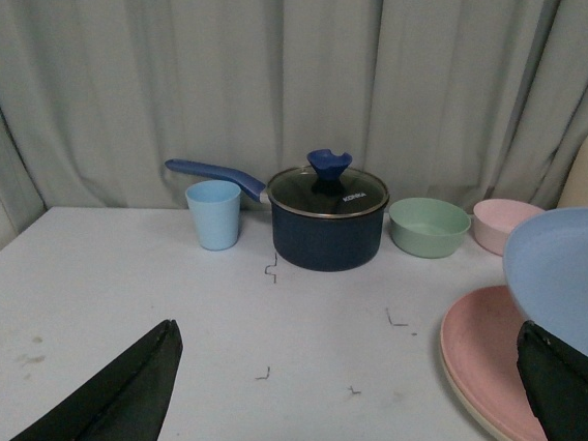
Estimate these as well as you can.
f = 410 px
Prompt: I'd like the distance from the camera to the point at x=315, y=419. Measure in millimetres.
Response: 360 millimetres

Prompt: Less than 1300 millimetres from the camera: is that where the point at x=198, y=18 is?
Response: yes

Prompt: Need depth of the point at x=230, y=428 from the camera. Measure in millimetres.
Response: 354 millimetres

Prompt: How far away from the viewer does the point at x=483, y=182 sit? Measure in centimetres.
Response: 65.8 centimetres

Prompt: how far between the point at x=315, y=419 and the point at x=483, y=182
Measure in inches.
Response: 18.8 inches

